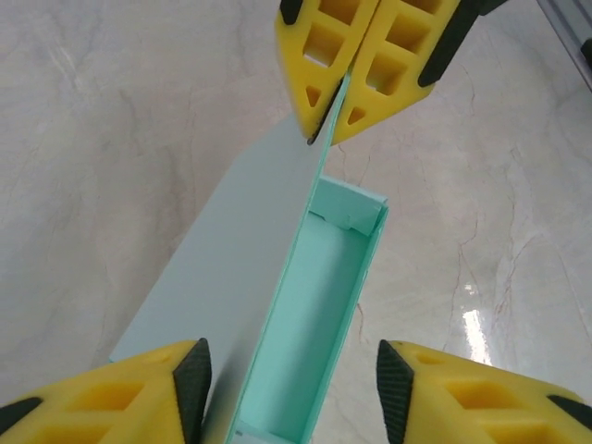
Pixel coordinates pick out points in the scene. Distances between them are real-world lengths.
The straight-line distance between pixel (453,101) and pixel (128,393) is 36.1 centimeters.
The segment joining pixel (492,235) and pixel (167,126) has a length of 28.2 centimeters.
For pixel (453,101) versus pixel (492,235), the deeper object is pixel (453,101).
Looking through the camera, pixel (202,56) is about 38.2 centimeters away.
The direct distance between pixel (202,56) and pixel (390,105) works out to 32.6 centimeters.
Comparing pixel (390,105) and pixel (167,126), the more distant object is pixel (167,126).
In this image, the depth of pixel (128,393) is roughly 7.1 centimeters.
The z-distance from the camera to pixel (111,15) is 42.9 centimeters.
